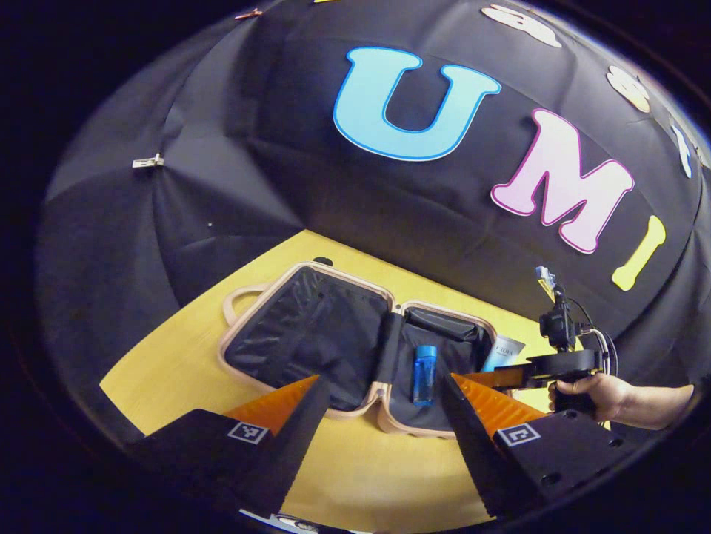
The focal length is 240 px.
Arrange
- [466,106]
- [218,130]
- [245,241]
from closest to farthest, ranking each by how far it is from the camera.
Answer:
[466,106], [218,130], [245,241]

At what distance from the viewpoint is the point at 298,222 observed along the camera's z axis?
72.0 centimetres

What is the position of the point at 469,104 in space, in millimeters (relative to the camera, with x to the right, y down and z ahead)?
(214, -380, 330)

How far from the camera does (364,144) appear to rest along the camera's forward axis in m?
0.47

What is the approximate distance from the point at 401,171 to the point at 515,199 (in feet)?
0.90

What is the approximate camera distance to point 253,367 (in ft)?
0.98

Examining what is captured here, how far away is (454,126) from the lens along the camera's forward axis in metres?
0.38

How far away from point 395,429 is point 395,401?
6.4 centimetres

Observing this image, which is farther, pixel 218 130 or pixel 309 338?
pixel 218 130

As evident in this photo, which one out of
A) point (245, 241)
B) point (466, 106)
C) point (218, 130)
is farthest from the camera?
point (245, 241)

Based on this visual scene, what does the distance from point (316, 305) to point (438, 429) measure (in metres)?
0.33

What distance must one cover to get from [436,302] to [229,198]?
0.69m

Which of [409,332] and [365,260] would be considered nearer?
[409,332]

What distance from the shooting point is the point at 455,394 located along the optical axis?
0.367ft

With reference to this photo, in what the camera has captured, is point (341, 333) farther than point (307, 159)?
No

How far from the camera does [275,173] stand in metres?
0.61

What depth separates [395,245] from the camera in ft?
2.10

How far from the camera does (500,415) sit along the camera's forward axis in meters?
0.08

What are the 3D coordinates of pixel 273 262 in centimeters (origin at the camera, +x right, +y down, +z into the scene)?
(-21.6, -1.5, 59.7)

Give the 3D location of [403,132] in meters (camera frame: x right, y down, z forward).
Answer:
(0.090, -0.326, 0.422)

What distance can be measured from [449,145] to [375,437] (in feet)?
2.05

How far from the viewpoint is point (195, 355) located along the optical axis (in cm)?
30.4

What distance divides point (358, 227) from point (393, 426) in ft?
1.77
